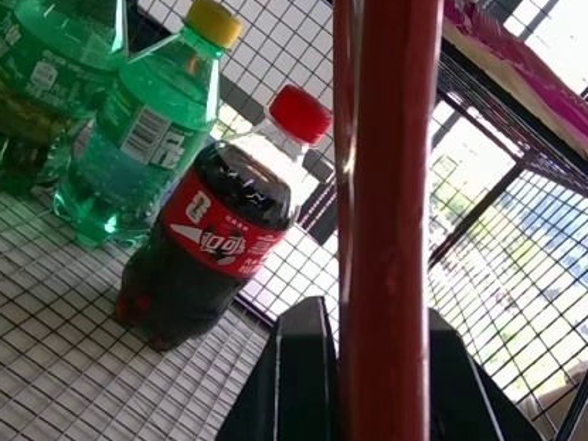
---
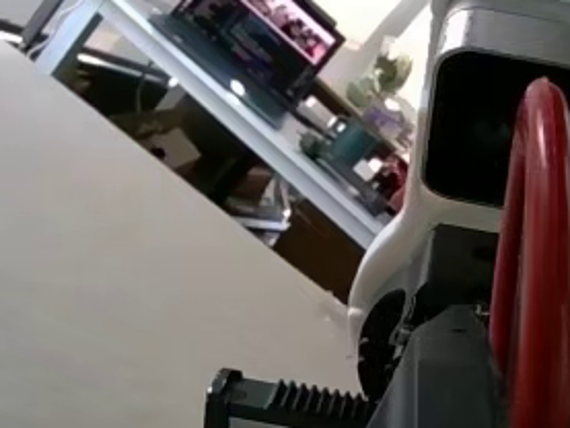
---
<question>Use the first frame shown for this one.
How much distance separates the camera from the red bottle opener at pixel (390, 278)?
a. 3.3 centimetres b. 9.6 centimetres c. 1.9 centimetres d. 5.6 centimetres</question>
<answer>d</answer>
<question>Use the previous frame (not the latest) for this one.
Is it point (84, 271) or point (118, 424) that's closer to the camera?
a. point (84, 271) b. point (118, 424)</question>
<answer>b</answer>
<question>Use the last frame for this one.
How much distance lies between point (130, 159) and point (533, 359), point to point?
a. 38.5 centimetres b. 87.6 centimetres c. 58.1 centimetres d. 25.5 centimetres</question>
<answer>c</answer>
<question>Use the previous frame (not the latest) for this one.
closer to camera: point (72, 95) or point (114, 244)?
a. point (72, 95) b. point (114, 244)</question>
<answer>a</answer>
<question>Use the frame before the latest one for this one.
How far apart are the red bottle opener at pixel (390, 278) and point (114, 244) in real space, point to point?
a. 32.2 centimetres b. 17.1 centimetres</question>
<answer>a</answer>
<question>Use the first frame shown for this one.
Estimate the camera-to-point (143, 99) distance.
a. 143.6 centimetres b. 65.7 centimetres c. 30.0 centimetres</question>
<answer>c</answer>
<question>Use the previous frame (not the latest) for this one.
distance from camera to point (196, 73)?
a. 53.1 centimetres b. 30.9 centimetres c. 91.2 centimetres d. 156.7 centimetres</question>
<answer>b</answer>
